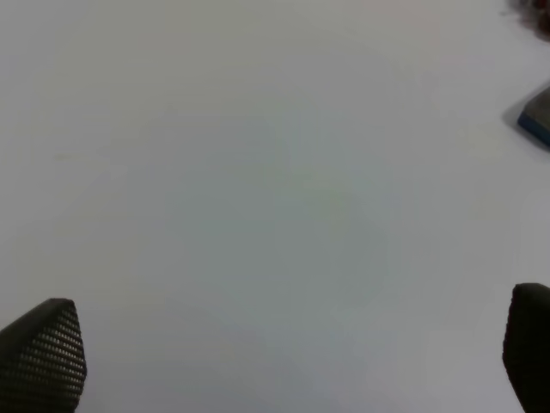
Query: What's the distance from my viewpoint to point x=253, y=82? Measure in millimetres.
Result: 498 millimetres
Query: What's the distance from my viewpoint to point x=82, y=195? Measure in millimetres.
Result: 417 millimetres
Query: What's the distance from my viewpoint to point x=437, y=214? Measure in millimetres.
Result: 428 millimetres
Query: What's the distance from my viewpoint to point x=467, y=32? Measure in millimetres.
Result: 558 millimetres
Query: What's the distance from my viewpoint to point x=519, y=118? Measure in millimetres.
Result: 485 millimetres
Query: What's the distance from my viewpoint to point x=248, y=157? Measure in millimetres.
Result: 449 millimetres
